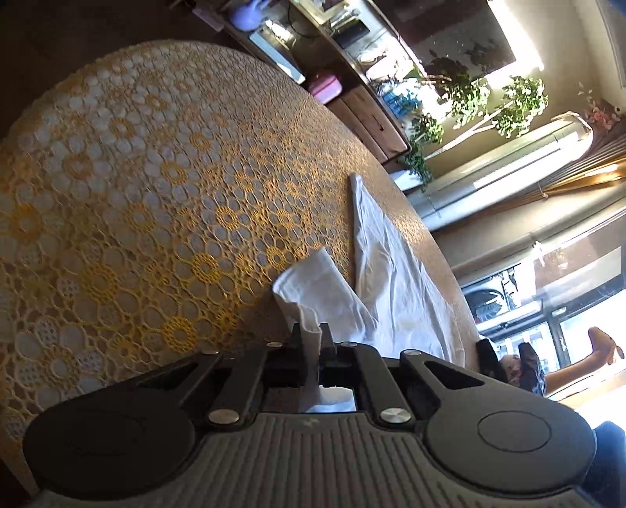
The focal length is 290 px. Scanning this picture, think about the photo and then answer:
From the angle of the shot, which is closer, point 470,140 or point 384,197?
point 384,197

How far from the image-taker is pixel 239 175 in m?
0.22

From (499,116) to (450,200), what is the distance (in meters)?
0.67

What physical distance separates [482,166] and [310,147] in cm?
174.4

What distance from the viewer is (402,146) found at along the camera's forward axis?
1.55 m

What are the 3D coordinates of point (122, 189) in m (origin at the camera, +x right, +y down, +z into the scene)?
(-0.106, -0.040, 0.137)

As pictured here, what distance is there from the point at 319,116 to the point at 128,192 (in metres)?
0.38

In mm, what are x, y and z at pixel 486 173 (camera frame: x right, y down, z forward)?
(1142, -556, 1574)

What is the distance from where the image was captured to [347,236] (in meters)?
0.33

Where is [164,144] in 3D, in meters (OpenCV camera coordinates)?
(-0.100, -0.080, 0.173)

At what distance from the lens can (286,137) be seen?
0.32 metres

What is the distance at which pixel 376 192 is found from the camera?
1.634 feet

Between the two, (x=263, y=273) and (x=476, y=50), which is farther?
(x=476, y=50)

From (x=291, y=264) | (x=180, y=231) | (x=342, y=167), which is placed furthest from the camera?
(x=342, y=167)

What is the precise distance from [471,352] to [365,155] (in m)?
0.63

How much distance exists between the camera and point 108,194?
0.425 feet

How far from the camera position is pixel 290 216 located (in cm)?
25.8

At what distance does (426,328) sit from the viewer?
0.42 m

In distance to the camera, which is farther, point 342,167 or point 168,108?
point 342,167

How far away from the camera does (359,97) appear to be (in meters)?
1.34

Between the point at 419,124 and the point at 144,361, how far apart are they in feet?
6.16

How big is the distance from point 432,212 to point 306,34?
1.40m

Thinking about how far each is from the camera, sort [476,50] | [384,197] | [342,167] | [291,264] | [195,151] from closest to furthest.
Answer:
[195,151] → [291,264] → [342,167] → [384,197] → [476,50]
